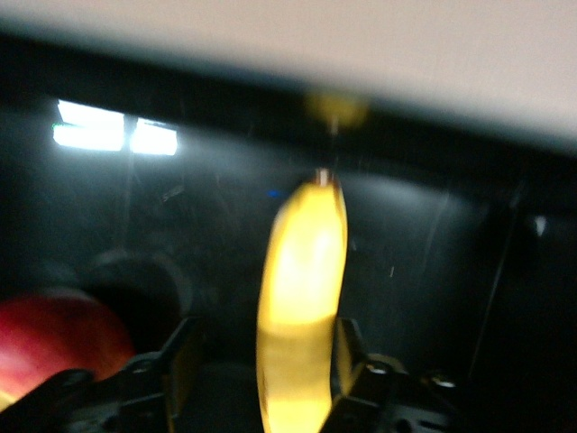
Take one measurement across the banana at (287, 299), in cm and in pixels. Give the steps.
True span ≈ 3.3 cm
Endpoints: (260, 297), (337, 304)
Apparent span = √((337 − 260)² + (304 − 297)²) = 77 px
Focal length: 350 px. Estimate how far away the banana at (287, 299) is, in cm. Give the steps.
Distance = focal length × true span / apparent span = 350 × 3.3 / 77 = 15.0 cm
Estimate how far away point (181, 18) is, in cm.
16.4
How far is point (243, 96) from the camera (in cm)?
14.8
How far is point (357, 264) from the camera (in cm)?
18.1
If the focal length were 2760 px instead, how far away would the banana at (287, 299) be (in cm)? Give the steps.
Distance = focal length × true span / apparent span = 2760 × 3.3 / 77 = 118.3 cm
